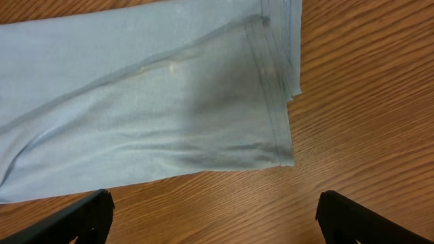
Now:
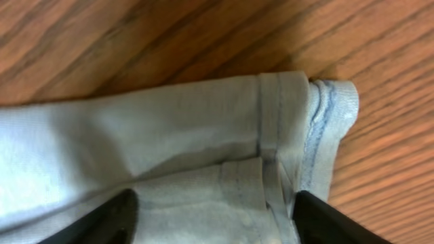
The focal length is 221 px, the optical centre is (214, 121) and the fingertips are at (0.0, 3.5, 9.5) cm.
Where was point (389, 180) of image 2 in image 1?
[328, 56]
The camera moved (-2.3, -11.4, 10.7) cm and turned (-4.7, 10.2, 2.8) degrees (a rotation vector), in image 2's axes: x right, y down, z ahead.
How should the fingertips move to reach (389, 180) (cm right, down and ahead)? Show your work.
Match in image 1: (328, 56)
Lens distortion: small
With the camera's turn undone = (328, 56) rotated by (4.7, -10.2, -2.8) degrees = (281, 37)
Disparity in y = 37 - 180 = -143 px
Pixels from centre = 37 - 121 = -84 px
Depth = (focal length * move down - pixels from centre * move ahead) / disparity = (221 * (-11.4) - (-84) * 10.7) / (-143) = (-2519.4 - (-898.8)) / (-143) = -1620.6 / (-143) = 11.3 cm
Right of the camera ≈ 9.1 cm
Down from the camera ≈ 3.1 cm
Offset = (right, down, depth) - fingertips = (9.1, 3.1, 11.3) - (0.0, 3.5, 9.5) = (9.1, -0.4, 1.8) cm
Between the fingers? no
